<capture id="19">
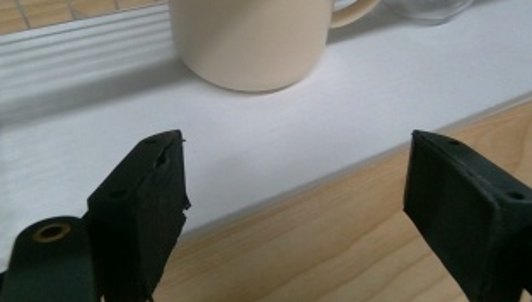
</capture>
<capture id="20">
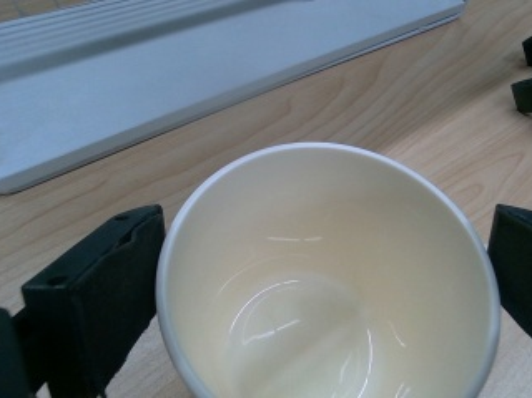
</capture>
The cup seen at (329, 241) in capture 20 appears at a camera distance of 12.3 cm.
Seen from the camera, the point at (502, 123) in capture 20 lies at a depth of 25.2 cm.
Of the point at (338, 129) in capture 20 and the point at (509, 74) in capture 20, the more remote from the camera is the point at (509, 74) in capture 20.
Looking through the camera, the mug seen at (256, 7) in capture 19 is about 15.3 cm away.
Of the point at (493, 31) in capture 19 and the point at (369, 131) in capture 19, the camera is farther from the point at (493, 31) in capture 19.
